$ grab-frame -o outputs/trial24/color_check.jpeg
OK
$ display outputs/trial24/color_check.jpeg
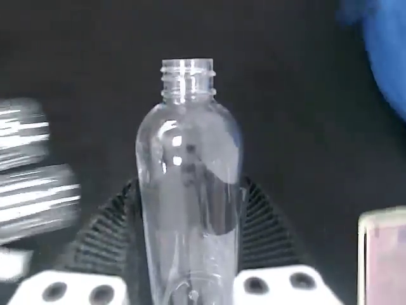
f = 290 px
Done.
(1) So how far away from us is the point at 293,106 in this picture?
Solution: 9.0 in
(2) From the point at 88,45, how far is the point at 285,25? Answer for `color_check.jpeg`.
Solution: 5.7 in
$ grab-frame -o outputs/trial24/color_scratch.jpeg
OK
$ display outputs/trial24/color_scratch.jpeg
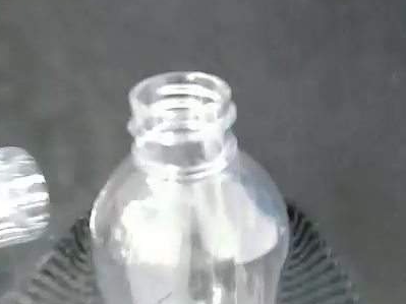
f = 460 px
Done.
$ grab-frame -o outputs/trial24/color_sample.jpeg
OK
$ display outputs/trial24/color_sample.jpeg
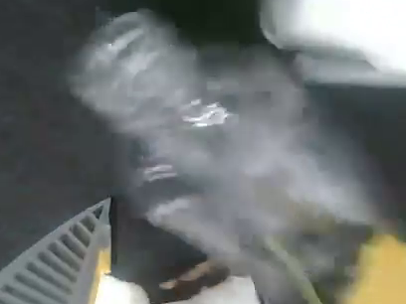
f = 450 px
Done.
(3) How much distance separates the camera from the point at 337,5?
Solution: 3.8 in
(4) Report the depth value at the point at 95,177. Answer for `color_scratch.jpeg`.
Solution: 8.9 in
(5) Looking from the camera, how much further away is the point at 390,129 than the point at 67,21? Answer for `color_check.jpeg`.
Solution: 1.9 in
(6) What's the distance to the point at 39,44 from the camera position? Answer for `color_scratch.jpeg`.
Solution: 8.2 in
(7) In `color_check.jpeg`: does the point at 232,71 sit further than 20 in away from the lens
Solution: no
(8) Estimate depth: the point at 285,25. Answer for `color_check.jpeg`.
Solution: 8.6 in
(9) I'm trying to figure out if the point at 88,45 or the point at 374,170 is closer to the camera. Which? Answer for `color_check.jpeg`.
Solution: the point at 88,45
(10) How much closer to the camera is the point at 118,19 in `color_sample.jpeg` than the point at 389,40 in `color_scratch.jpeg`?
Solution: 4.4 in
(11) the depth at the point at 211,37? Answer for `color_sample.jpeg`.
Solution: 4.4 in
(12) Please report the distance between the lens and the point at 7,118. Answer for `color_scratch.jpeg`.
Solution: 8.5 in
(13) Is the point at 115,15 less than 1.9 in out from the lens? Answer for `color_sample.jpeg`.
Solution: no
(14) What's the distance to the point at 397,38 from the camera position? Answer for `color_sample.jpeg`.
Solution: 3.9 in
